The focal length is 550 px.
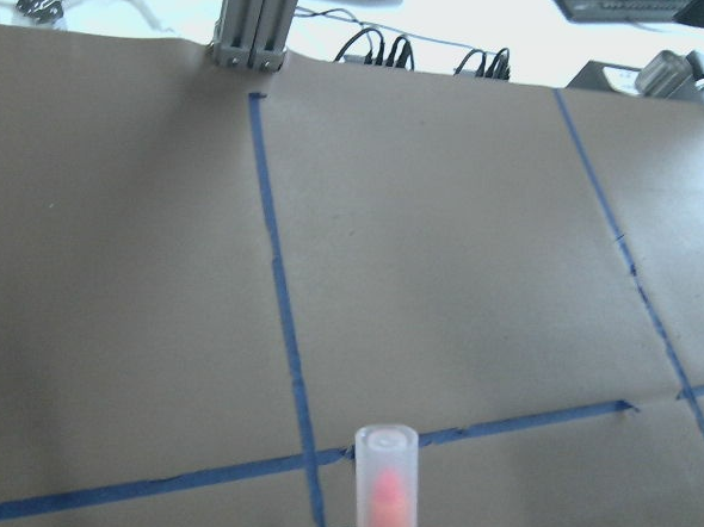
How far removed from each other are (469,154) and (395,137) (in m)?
0.087

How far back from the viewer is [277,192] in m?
0.498

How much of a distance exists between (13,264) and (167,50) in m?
0.256

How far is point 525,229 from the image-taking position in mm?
580

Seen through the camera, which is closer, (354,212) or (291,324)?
(291,324)

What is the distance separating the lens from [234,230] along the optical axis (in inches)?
18.29

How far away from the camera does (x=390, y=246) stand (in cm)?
51.1

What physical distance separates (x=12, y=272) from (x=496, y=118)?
516mm

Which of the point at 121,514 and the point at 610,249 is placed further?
the point at 610,249

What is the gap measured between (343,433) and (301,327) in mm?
88

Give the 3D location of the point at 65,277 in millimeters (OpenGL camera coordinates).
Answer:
(-208, -10, -400)

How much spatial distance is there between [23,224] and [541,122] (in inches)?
22.08

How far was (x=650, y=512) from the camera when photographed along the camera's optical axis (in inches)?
18.39

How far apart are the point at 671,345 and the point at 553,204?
0.616 feet

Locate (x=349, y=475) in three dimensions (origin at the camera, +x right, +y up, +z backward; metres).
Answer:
(-0.002, -0.153, -0.399)

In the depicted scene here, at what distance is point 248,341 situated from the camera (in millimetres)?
422

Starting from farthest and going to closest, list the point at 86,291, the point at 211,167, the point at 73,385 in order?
1. the point at 211,167
2. the point at 86,291
3. the point at 73,385

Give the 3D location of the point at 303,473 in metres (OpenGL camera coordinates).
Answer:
(-0.034, -0.148, -0.389)

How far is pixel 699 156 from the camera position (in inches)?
29.79

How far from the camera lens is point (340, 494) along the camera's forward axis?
39.1cm

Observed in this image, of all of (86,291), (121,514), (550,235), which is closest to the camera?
(121,514)

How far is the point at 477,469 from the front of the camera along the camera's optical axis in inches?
17.08

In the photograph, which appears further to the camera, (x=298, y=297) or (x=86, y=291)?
(x=298, y=297)
